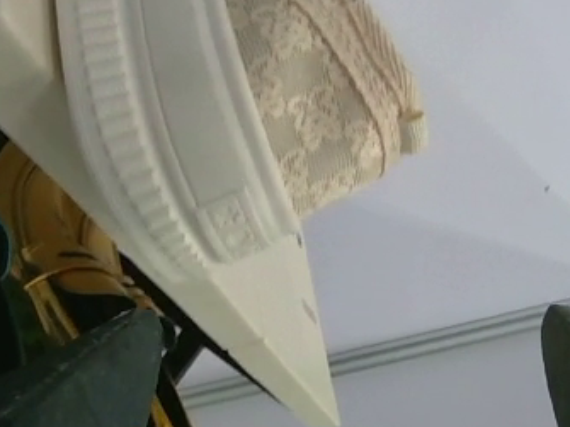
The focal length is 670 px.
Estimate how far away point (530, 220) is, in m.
0.82
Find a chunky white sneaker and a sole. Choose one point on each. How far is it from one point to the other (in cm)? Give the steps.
Chunky white sneaker: at (242, 91), depth ≈ 16.6 cm
Sole: at (182, 162), depth ≈ 17.0 cm
Difference in the image plane ≈ 2.4 cm
Depth difference = 17.0 - 16.6 = 0.4 cm
Distance = √(difference in the image plane² + depth difference²) = √(2.4² + 0.4²) = 2.4 cm
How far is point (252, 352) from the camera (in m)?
0.35
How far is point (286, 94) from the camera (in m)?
0.17
